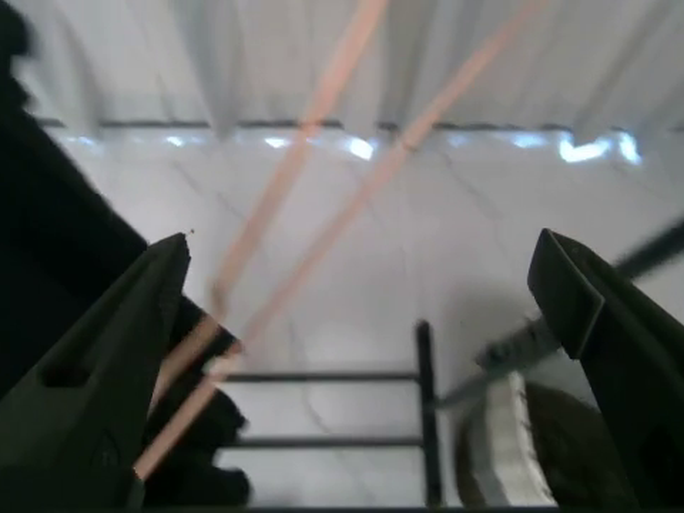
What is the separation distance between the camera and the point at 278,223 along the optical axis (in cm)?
122.9

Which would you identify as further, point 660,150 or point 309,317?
point 660,150

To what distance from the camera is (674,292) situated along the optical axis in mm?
1206

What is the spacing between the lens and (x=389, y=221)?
4.082 feet

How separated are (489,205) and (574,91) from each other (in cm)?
37.0

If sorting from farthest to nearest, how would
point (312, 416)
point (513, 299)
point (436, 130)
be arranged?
point (436, 130), point (513, 299), point (312, 416)

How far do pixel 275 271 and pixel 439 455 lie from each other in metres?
0.573

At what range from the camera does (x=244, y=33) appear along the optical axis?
3.551ft

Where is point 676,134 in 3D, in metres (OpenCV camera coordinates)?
(1.006, -0.367, 1.411)

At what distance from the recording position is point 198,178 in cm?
127.1

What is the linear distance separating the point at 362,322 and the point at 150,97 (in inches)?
32.85

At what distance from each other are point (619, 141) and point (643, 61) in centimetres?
31.8

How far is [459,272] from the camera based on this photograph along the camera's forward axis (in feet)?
3.921

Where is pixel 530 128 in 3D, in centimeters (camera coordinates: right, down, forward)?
(55.1, -37.3, 136.7)

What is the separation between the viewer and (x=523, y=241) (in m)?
1.242

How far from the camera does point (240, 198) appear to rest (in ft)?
4.114

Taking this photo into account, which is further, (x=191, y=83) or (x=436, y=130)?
(x=436, y=130)

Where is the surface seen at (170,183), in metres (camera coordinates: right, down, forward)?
(-0.474, -0.203, 1.261)

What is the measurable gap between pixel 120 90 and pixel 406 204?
0.829 m

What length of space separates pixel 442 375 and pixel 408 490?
0.856 feet

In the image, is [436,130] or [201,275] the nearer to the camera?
[201,275]

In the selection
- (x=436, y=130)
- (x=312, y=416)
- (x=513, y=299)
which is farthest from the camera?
(x=436, y=130)

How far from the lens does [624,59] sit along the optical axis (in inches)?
44.02
